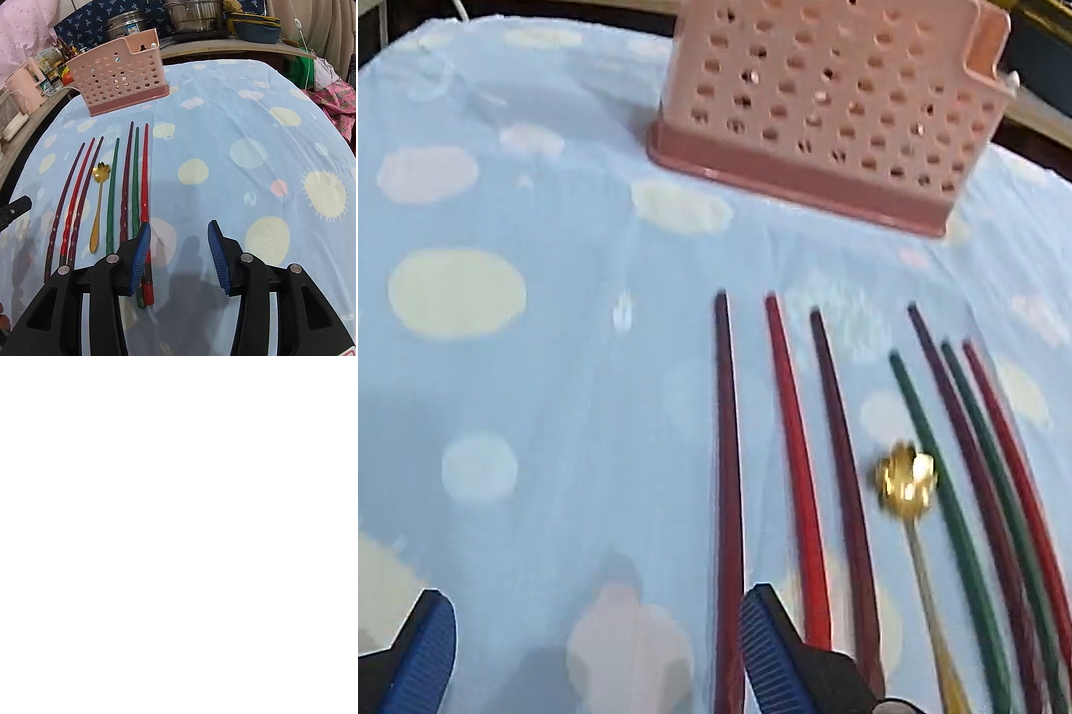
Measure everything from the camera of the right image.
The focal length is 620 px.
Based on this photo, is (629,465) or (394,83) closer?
(629,465)

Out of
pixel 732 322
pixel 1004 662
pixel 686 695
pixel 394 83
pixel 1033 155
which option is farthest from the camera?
pixel 1033 155

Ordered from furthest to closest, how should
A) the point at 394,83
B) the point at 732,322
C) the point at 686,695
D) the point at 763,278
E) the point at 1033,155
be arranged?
1. the point at 1033,155
2. the point at 394,83
3. the point at 763,278
4. the point at 732,322
5. the point at 686,695

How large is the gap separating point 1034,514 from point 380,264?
280 millimetres

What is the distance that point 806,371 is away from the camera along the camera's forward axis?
0.239 meters

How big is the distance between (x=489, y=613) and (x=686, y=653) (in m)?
0.055

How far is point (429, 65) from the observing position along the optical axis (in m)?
0.353

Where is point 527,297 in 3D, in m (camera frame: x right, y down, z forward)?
(-0.070, -0.024, 0.226)

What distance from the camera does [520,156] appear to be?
0.289m

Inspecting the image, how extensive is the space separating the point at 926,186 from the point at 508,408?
0.876ft

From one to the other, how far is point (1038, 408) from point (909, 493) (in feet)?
0.374

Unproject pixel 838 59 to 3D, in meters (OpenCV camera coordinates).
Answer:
(0.066, -0.147, 0.278)

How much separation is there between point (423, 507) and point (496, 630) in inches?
1.69

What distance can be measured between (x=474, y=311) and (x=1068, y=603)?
25.4cm

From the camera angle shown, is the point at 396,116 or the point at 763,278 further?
the point at 396,116

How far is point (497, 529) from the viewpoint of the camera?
161mm

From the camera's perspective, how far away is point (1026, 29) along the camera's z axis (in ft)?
2.335

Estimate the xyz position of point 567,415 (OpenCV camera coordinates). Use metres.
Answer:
(-0.047, 0.019, 0.195)

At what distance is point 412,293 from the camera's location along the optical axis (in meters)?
0.212

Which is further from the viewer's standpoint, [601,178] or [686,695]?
[601,178]

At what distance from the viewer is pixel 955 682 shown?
0.167 meters

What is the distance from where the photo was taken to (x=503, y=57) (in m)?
0.383

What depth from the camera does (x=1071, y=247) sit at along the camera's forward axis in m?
0.437
